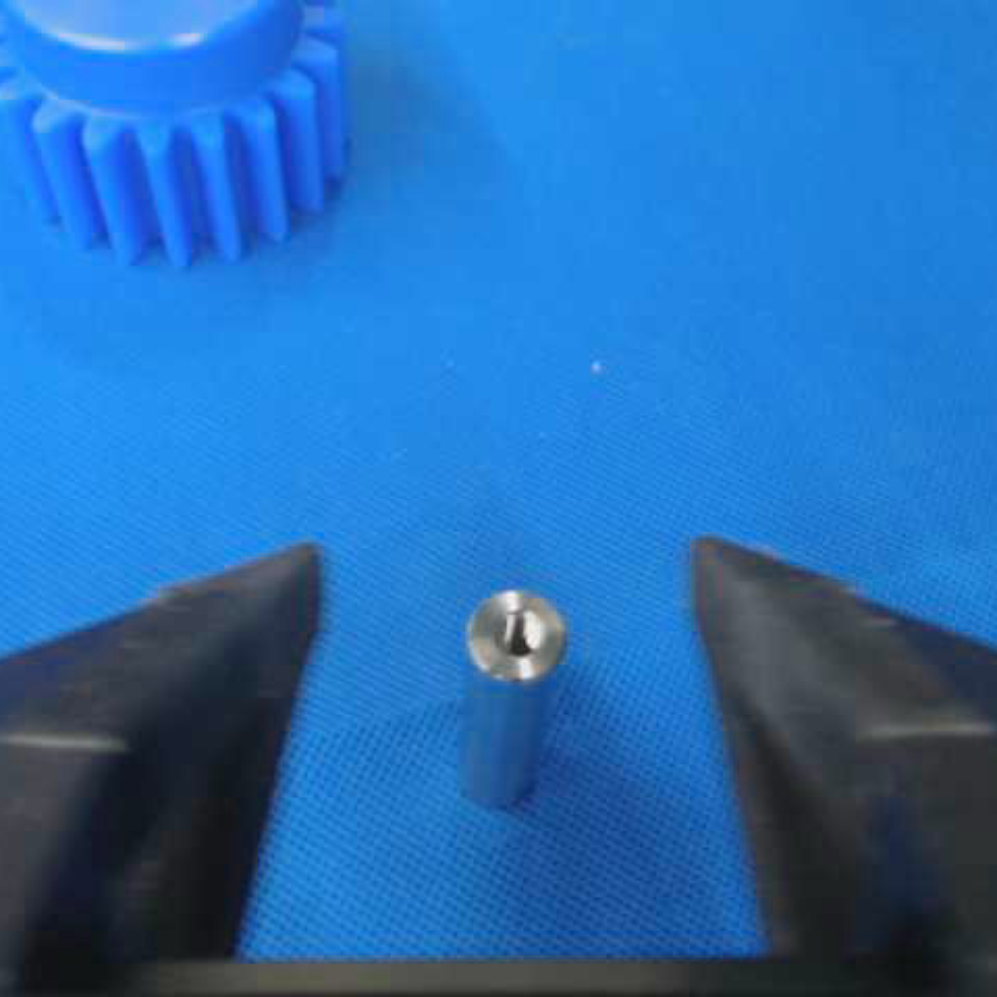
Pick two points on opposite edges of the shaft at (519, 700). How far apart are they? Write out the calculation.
Actual size ≈ 1.1 cm
Opposite edges: (467, 697), (554, 702)
Size in pixels = √((554 − 467)² + (702 − 697)²) = 87 px
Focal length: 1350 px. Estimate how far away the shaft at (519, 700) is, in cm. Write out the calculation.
Distance = focal length × actual size / size in pixels = 1350 × 1.1 / 87 = 17.1 cm
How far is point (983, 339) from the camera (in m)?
0.253
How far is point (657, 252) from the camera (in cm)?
26.1
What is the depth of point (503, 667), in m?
0.163
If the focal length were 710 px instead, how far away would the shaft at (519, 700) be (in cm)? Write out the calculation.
Distance = focal length × actual size / size in pixels = 710 × 1.1 / 87 = 9.0 cm
